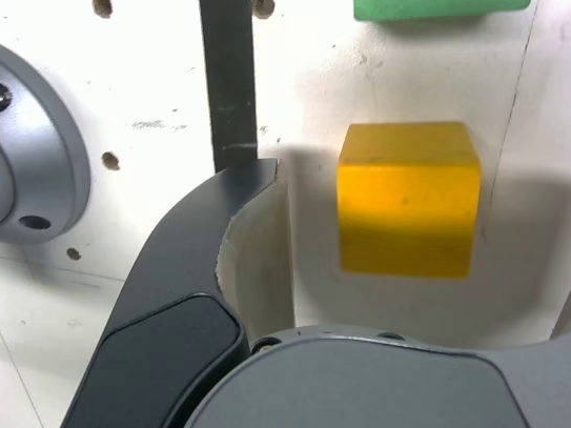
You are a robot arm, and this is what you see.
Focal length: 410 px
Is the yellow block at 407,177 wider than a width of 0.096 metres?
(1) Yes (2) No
2
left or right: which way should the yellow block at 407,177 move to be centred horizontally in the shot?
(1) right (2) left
2
